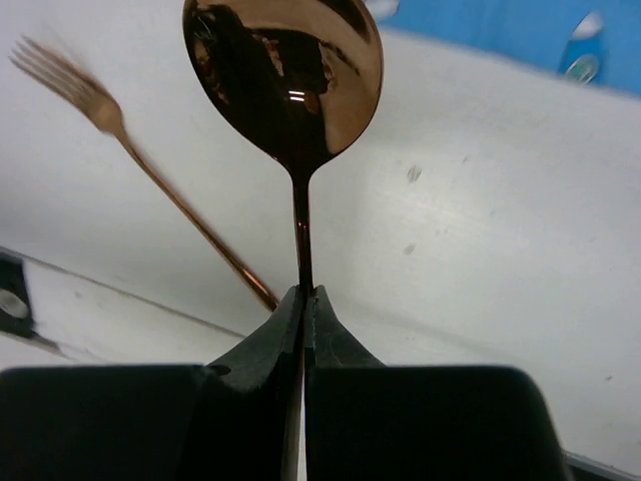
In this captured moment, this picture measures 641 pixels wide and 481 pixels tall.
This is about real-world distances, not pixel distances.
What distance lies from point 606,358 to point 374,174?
0.181m

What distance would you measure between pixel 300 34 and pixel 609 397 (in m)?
0.284

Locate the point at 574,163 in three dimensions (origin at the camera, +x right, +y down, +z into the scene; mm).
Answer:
(122, -38, 189)

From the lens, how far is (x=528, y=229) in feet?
0.689

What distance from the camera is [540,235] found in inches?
8.27

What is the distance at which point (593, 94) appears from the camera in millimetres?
173

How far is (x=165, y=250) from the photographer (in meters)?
0.273

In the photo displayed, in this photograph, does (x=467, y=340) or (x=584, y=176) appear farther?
(x=467, y=340)

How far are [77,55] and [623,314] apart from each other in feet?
1.111

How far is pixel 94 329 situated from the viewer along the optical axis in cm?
32.9

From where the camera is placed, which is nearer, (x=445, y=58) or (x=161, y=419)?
(x=161, y=419)

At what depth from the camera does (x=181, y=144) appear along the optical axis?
23.1 centimetres

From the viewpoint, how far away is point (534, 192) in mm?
200

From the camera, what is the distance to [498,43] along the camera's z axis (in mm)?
171

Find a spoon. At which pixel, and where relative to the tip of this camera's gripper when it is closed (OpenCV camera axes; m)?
(282, 70), offset (-0.006, -0.068, -0.038)

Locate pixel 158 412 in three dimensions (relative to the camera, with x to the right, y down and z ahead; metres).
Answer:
(-0.013, 0.013, 0.031)

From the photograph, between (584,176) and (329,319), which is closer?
(329,319)

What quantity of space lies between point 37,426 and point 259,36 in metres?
0.104
